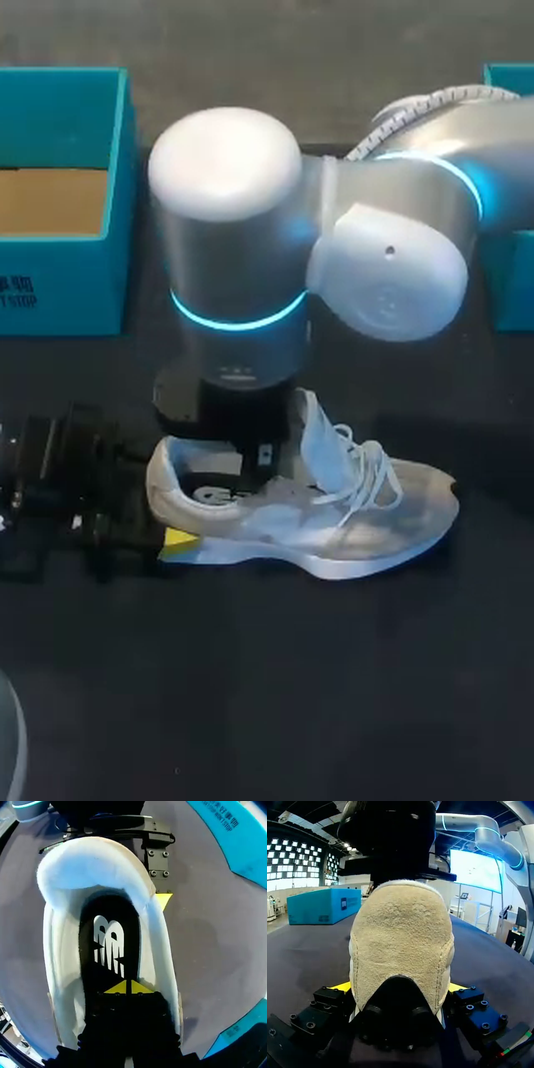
**Question:** Report the depth value at the black insole at column 110, row 940. Reply in plain English.
**Answer:** It's 10.0 centimetres away.

**Question:** What is the depth value of the point at column 37, row 940? Reply in plain English.
**Answer:** Roughly 13.6 centimetres from the viewpoint.

**Question:** What depth does the camera see the point at column 50, row 1012 at? Reply in plain English.
**Answer:** Looks like 13.9 centimetres.

**Question:** Taking 4 centimetres as the threshold, is the point at column 57, row 940 beyond it from the camera? Write 1 for yes and 0 for no.
**Answer:** 1

**Question:** From the camera, how far is the point at column 199, row 925? Reply in plain English.
**Answer:** Around 15.1 centimetres.

**Question:** distance camera the point at column 39, row 986
Reply in plain English.
**Answer:** The camera is 13.7 centimetres from the point at column 39, row 986.

**Question:** Distance from camera to the point at column 207, row 919: does it exceed 30 centimetres? Write 1 for yes and 0 for no.
**Answer:** 0

**Question:** The point at column 188, row 916 — depth? Reply in plain English.
**Answer:** 14.9 centimetres or so.

